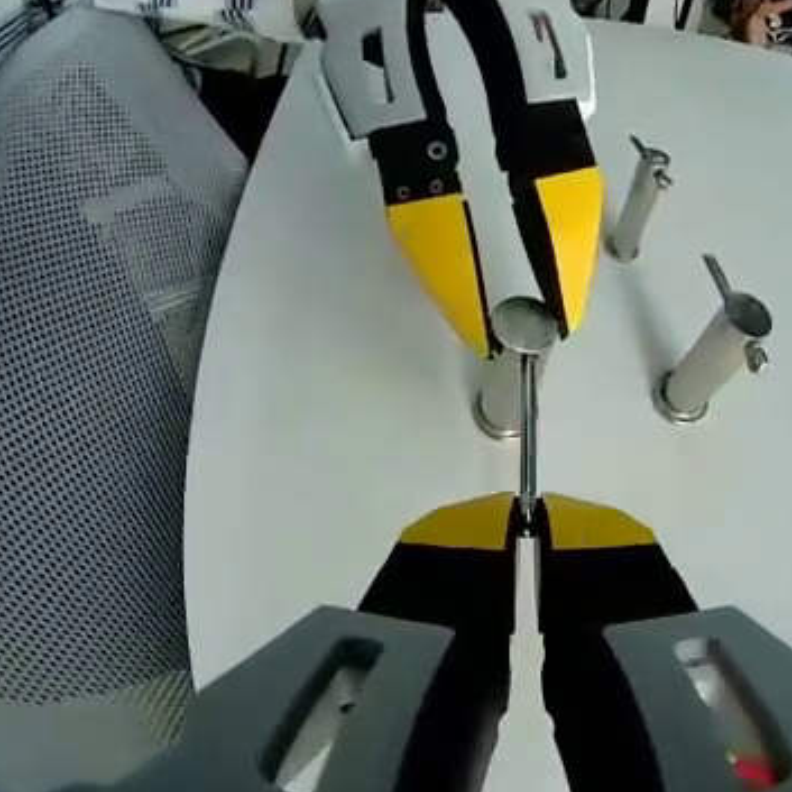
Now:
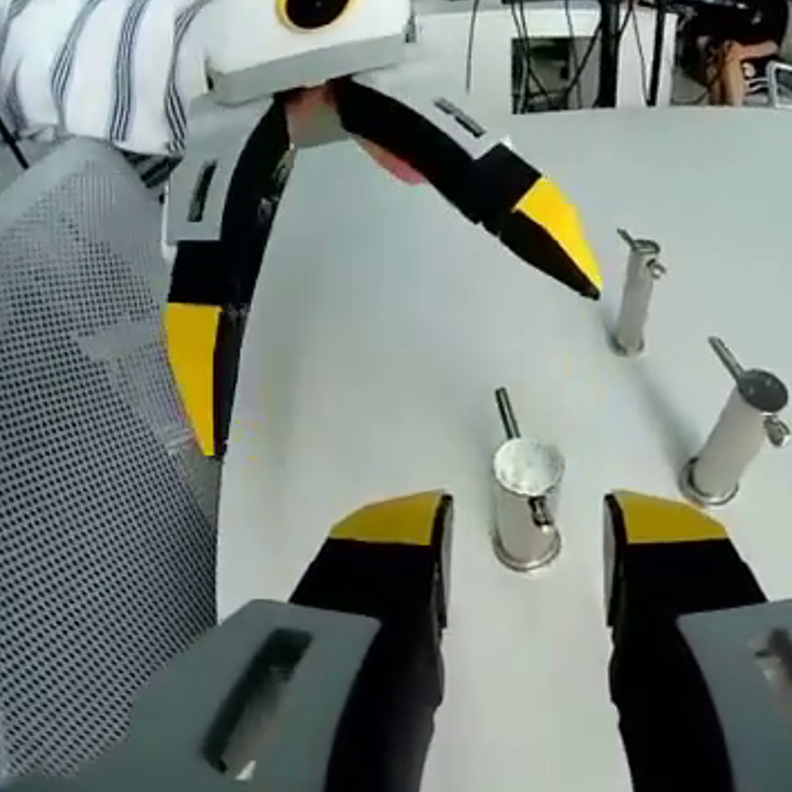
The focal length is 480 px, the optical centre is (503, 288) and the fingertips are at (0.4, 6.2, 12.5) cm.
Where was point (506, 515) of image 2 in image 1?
[491, 380]
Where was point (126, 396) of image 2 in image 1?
[117, 259]
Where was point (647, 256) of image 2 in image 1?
[655, 166]
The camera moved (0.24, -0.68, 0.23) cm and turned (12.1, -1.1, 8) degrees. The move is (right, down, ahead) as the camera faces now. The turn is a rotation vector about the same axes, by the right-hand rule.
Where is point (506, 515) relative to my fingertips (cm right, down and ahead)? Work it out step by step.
Same point in image 1: (491, 380)
Lens distortion: too large to triangulate
Depth ≈ 13.0 cm
Right of the camera ≈ 0.1 cm
Down from the camera ≈ 6.7 cm
From the fingertips = (right, down, depth) - fingertips = (0.1, 6.7, 13.0) - (0.4, 6.2, 12.5) = (-0.3, 0.5, 0.5) cm
Between the fingers? yes
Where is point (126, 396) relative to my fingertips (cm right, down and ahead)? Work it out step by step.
Same point in image 1: (117, 259)
Lens distortion: too large to triangulate
Depth ≈ 17.7 cm
Right of the camera ≈ -18.5 cm
Down from the camera ≈ 5.3 cm
From the fingertips = (right, down, depth) - fingertips = (-18.5, 5.3, 17.7) - (0.4, 6.2, 12.5) = (-18.9, -0.9, 5.2) cm
Between the fingers? no
